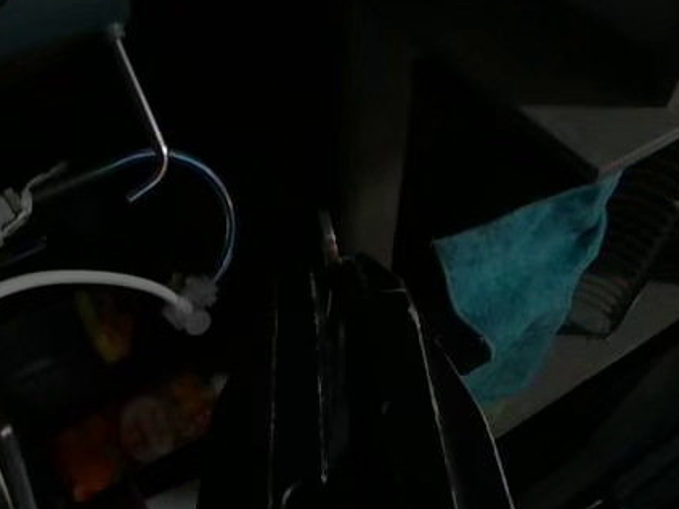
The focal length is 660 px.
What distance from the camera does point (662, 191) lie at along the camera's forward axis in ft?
2.520

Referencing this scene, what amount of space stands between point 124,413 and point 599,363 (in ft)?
2.244

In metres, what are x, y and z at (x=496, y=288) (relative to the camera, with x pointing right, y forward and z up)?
(0.125, 0.539, -0.026)

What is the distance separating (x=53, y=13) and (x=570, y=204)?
0.389 metres

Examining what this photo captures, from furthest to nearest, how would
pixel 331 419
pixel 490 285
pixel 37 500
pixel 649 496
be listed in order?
1. pixel 649 496
2. pixel 37 500
3. pixel 490 285
4. pixel 331 419

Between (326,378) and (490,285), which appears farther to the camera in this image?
(490,285)

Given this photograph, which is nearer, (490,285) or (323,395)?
(323,395)

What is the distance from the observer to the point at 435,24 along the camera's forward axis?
57.5 cm

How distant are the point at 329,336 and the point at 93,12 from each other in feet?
1.187

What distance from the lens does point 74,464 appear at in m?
0.783

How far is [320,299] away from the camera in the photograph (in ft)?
0.309

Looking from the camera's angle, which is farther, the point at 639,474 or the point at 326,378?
the point at 639,474

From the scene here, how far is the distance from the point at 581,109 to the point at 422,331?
1.523ft

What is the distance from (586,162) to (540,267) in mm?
108

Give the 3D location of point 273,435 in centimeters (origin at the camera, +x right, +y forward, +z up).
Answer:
(-0.7, 6.9, -1.9)

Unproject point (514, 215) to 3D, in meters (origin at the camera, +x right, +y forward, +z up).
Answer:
(0.130, 0.502, 0.030)

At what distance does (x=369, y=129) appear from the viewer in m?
0.801

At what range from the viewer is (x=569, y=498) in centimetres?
98.7

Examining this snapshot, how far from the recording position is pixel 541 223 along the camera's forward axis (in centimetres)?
52.0

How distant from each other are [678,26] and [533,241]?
0.181 m

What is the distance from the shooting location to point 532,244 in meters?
0.532

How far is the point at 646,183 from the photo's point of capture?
78.3 cm

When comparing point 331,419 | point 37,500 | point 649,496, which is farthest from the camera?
point 649,496
